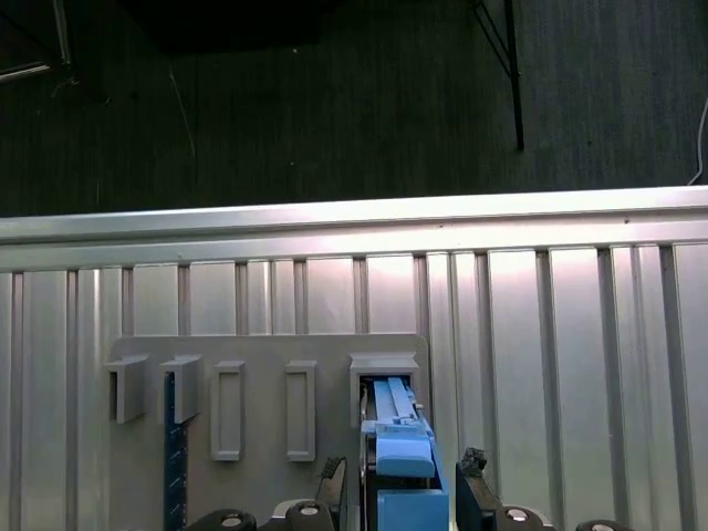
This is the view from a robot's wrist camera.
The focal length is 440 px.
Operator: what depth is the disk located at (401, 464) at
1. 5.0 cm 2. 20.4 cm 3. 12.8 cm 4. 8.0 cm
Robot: 3
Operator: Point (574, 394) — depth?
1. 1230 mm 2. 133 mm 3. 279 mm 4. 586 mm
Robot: 3
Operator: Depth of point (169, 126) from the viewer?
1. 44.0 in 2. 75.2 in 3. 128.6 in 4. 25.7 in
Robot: 1
